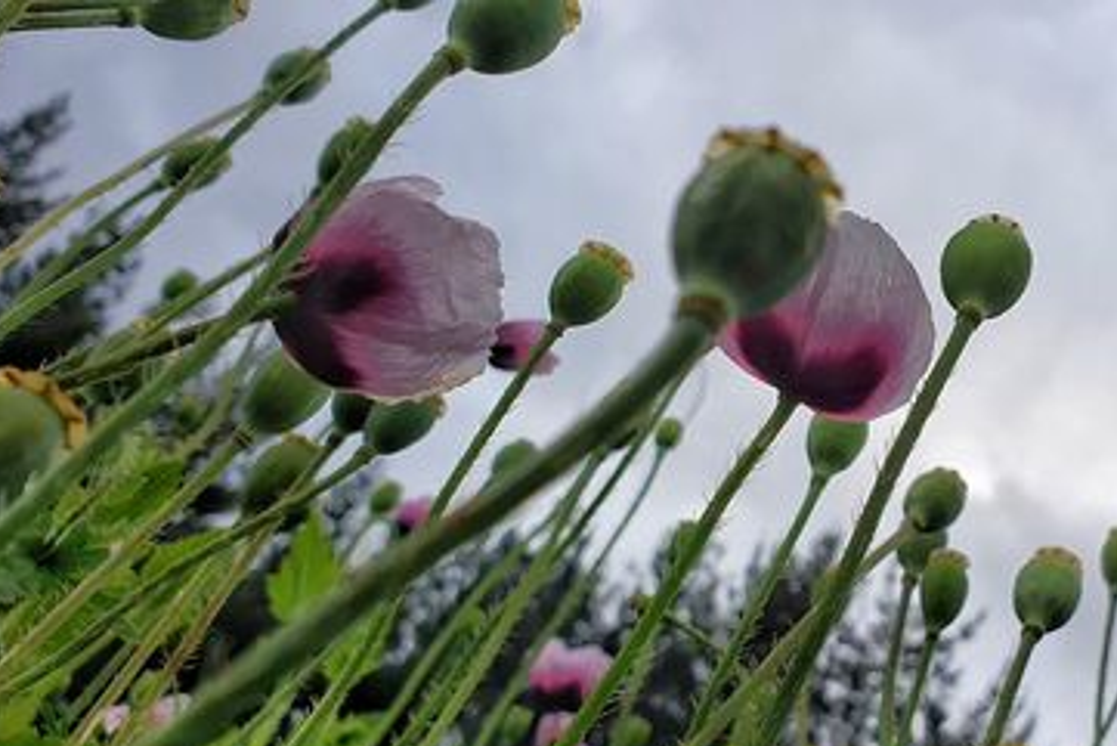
1. I need the width of the green seed pod seen at (750,221).
A) 16 mm
B) 33 mm
B
2. I need to know which is nearer the camera, the pink poppy flower seen at (394,295) or the green leaf seen at (304,571).
A) the green leaf
B) the pink poppy flower
B
3. Give the depth of the green seed pod seen at (750,221) relative to the camera.
A) 265 mm
B) 139 mm
C) 505 mm
C
